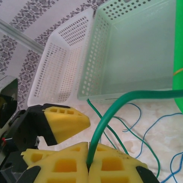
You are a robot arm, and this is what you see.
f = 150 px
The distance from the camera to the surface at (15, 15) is 0.65 meters.
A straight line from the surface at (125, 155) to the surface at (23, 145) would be 0.14 meters long.
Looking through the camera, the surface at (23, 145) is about 0.17 meters away.
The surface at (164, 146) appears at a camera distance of 0.30 meters.
